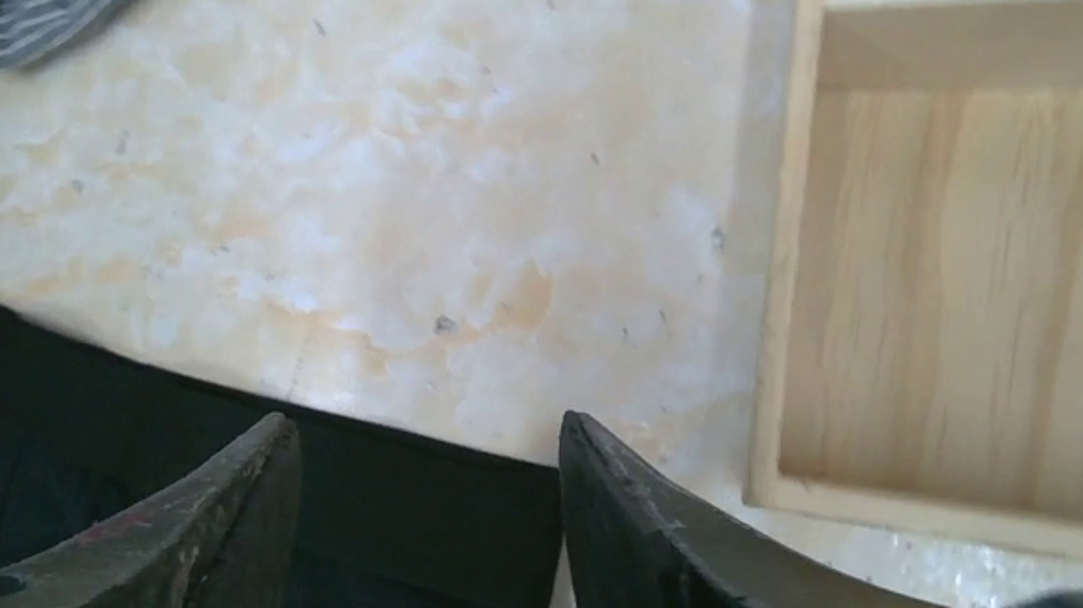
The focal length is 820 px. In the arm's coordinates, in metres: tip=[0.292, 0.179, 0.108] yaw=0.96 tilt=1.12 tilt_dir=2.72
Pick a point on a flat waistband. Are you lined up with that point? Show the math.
Flat waistband: pixel (425, 520)
Where the gripper would land if lowered straight down: (551, 456)
Gap right in the image ≈ -0.039 m
Gap up in the image ≈ -0.019 m
Image right, in the arm's axes = (cos(yaw), sin(yaw)) = (cos(0.96), sin(0.96)) = (0.574, 0.819)
Image up, in the arm's axes = (-sin(yaw), cos(yaw)) = (-0.819, 0.574)
Move = gap right × image right + gap up × image up = -0.039 × (0.574, 0.819) + (-0.019) × (-0.819, 0.574) = (-0.007, -0.043) m
Goal = tip + move = (0.292, 0.179) + (-0.007, -0.043) = (0.285, 0.136) m
Distance to move = √((-0.007)² + (-0.043)²) = 0.044 m
Lined up (within 0.02 m)? 0.044 ≥ 0.02, so no
